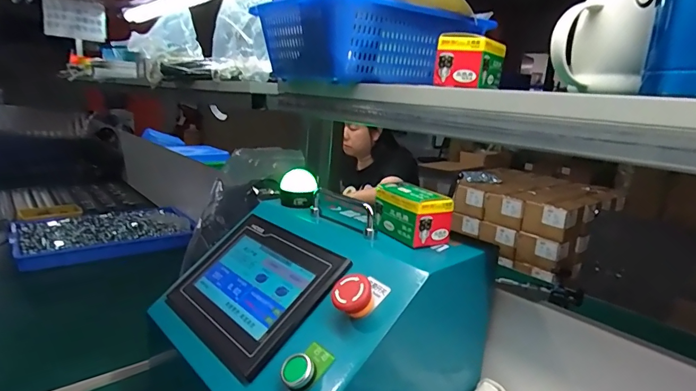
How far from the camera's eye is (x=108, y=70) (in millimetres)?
1455

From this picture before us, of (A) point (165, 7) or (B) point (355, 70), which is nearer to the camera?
(B) point (355, 70)

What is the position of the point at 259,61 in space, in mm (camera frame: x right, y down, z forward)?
(-195, -297, 945)

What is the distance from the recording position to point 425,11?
19.83 inches

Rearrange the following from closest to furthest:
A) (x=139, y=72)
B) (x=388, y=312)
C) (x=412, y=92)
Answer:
1. (x=388, y=312)
2. (x=412, y=92)
3. (x=139, y=72)

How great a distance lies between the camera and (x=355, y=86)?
517 mm

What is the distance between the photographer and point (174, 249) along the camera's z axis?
1.126m

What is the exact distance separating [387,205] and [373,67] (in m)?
0.169

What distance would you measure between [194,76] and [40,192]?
43.41 inches

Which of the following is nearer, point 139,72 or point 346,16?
point 346,16

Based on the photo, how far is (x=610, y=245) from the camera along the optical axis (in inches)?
78.77

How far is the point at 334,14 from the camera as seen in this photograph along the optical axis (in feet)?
1.548

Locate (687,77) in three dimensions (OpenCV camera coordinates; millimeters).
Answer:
(247, -86, 310)

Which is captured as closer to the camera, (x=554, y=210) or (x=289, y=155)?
(x=289, y=155)

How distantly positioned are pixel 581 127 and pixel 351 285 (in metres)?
0.233

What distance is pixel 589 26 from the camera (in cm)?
40.0

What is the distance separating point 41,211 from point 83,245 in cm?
33.3

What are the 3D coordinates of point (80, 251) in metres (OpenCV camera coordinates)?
(-0.645, 0.135, 1.032)

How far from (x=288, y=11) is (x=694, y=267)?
2.095m

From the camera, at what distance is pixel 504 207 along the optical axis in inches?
83.78

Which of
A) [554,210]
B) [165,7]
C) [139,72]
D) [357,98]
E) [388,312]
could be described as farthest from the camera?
[165,7]

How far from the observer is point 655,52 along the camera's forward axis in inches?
12.90

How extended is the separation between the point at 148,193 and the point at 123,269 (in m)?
0.984
